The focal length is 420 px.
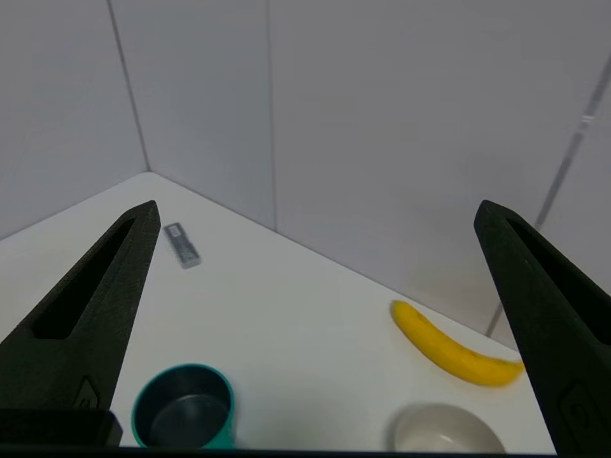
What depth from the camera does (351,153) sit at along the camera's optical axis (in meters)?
0.605

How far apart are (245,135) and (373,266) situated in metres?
0.314

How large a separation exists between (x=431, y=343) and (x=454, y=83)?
0.337 meters

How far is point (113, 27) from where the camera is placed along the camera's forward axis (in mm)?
796

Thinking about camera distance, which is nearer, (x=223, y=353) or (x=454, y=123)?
(x=454, y=123)

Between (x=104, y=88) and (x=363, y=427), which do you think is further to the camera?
(x=104, y=88)

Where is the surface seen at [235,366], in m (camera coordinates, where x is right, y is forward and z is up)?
(-0.099, 0.577, -0.194)

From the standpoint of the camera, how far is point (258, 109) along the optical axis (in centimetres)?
67.3

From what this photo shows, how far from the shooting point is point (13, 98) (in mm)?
692

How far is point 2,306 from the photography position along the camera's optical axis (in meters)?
0.620

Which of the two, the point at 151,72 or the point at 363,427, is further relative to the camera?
the point at 151,72

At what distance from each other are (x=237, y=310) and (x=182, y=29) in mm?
479

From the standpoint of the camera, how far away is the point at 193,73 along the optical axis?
728mm

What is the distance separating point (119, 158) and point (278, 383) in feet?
2.128

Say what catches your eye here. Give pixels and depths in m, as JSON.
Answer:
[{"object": "bowl", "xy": [446, 433], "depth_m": 0.489}, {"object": "saucepan", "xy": [185, 408], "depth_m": 0.501}]

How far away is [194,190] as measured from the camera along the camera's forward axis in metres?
0.918

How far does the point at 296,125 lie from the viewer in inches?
25.27

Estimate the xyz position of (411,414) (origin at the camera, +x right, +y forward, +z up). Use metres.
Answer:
(0.123, 0.490, -0.218)
